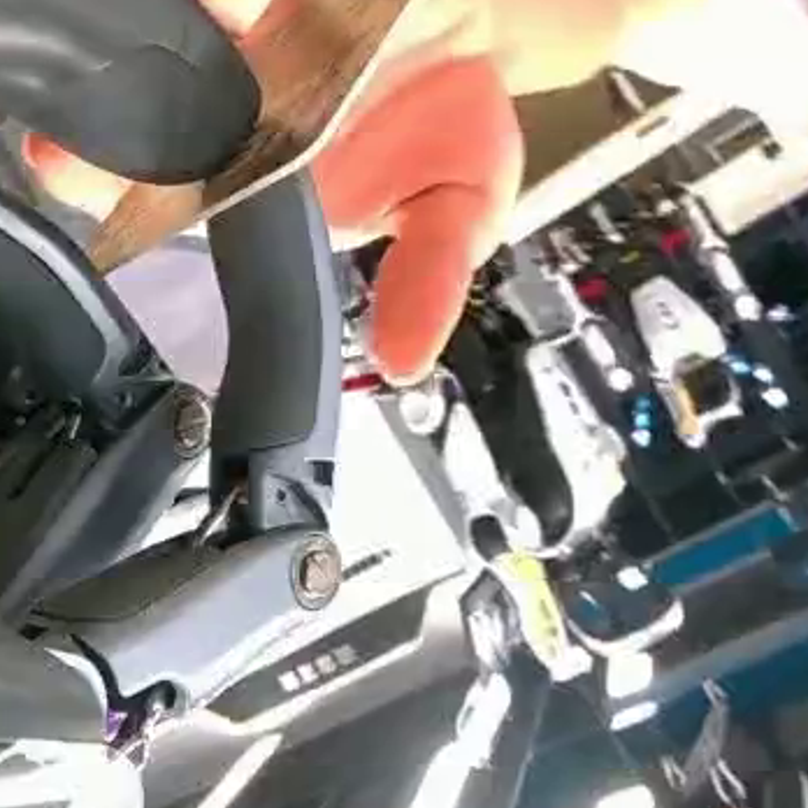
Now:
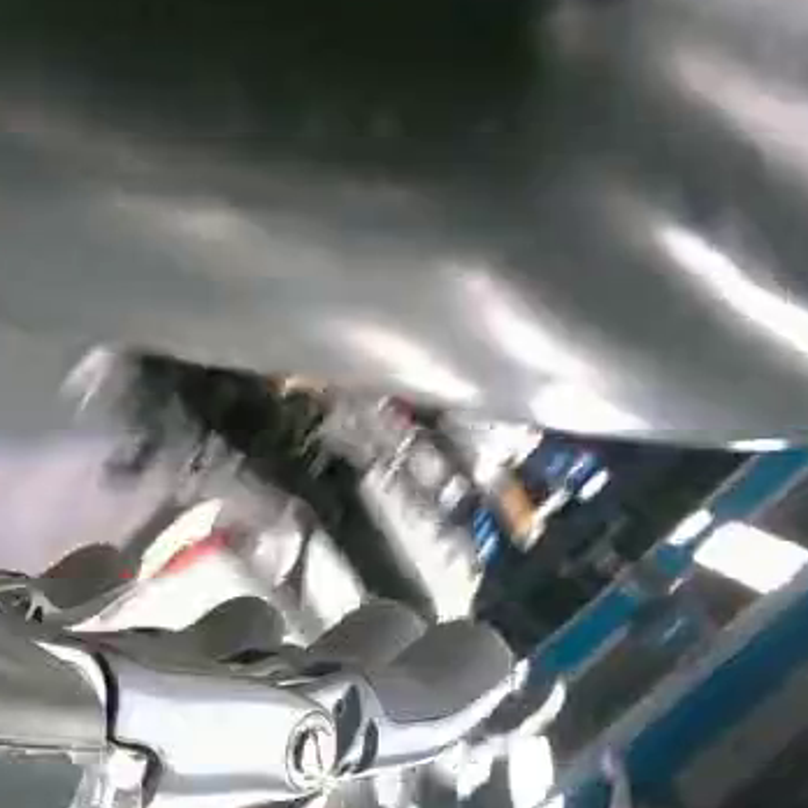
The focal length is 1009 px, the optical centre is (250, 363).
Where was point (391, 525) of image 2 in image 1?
[542, 409]
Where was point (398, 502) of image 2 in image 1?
[557, 383]
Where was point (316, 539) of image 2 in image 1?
[459, 411]
